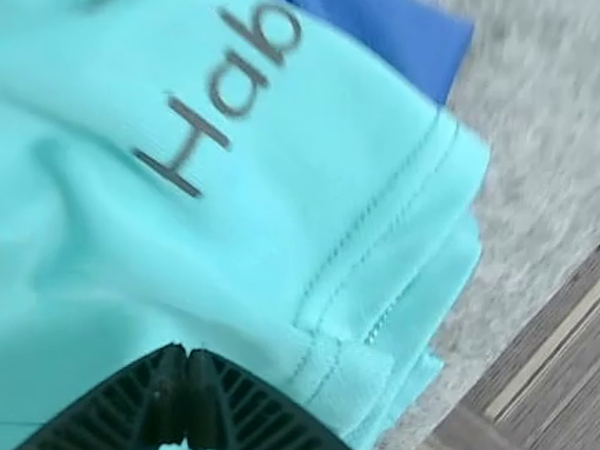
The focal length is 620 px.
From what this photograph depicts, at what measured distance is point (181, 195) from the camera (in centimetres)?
18.1

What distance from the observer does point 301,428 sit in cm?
10.1

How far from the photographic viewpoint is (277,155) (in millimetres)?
176

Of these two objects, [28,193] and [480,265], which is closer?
[28,193]

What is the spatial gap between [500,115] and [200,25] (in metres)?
0.099

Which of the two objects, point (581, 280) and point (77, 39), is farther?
point (581, 280)

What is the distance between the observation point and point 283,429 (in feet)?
0.330

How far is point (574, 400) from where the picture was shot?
109.8cm

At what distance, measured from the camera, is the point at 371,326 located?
178 mm

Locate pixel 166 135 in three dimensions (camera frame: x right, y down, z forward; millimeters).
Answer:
(-38, -25, 176)

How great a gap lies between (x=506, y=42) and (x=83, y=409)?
166 millimetres

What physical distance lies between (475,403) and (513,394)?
0.223 feet

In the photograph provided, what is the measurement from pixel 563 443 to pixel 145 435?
115.9 centimetres

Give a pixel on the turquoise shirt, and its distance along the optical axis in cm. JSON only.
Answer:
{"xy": [24, 222], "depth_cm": 16.1}

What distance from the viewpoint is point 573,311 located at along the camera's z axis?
3.510ft

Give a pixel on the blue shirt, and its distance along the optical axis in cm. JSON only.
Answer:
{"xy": [353, 0], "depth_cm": 18.1}

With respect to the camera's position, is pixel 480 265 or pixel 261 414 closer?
pixel 261 414

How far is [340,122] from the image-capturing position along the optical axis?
173mm

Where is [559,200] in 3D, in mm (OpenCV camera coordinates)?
(84, -8, 213)
